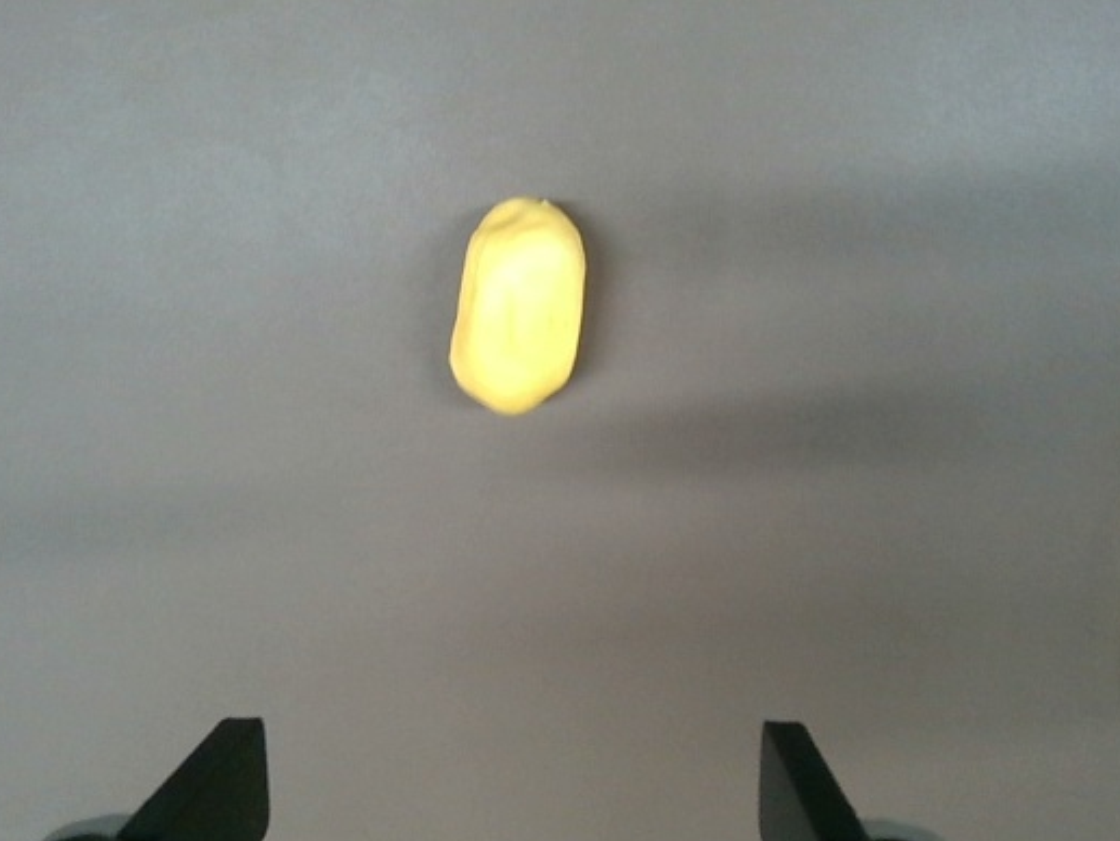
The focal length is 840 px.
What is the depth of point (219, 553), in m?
0.432
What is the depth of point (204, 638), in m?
0.447
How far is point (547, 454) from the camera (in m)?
0.413
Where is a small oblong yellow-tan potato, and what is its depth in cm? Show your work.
Location: (514, 341)
Opposite edges: (502, 413), (539, 200)
Size in pixels = √((539 − 502)² + (413 − 200)²) = 216 px
Real size ≈ 9.2 cm
Distance = focal length × real size / size in pixels = 840 × 9.2 / 216 = 35.8 cm
